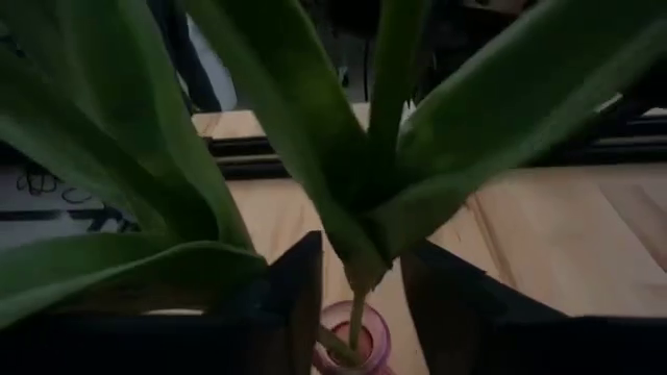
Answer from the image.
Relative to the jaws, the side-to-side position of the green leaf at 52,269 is 7.1 centimeters left.
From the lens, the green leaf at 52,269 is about 7.3 centimeters away.
